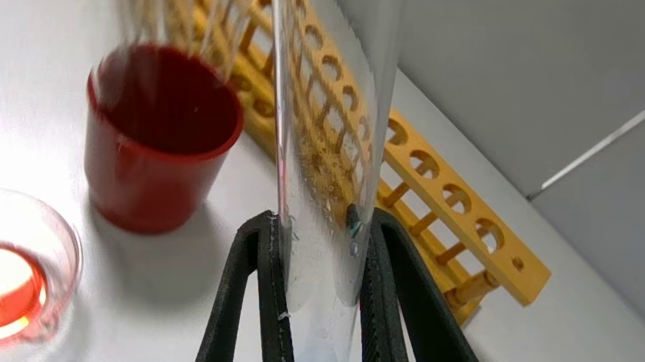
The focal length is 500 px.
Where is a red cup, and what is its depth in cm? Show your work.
Position in the image: (166, 113)
Edge pixels: (160, 232), (167, 47)
Apparent span = √((167 - 160)² + (232 - 47)²) = 185 px
Real span ≈ 10.7 cm
Depth = focal length · real span / apparent span = 500 · 10.7 / 185 = 28.9 cm
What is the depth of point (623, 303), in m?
0.477
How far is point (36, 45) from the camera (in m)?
0.354
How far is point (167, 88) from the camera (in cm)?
28.9
